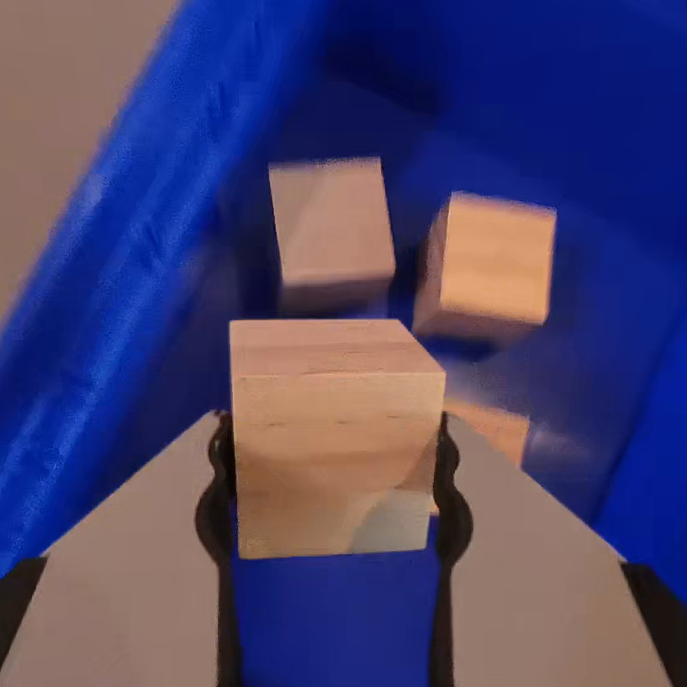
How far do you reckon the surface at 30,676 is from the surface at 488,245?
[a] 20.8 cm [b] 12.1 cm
[a]
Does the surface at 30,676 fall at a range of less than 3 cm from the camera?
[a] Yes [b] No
[b]
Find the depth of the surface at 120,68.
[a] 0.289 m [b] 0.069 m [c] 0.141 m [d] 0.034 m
[a]
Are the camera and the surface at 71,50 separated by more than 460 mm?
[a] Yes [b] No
[b]
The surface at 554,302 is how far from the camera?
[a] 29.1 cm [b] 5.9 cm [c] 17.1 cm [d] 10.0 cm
[a]
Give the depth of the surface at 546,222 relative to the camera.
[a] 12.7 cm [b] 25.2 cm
[b]
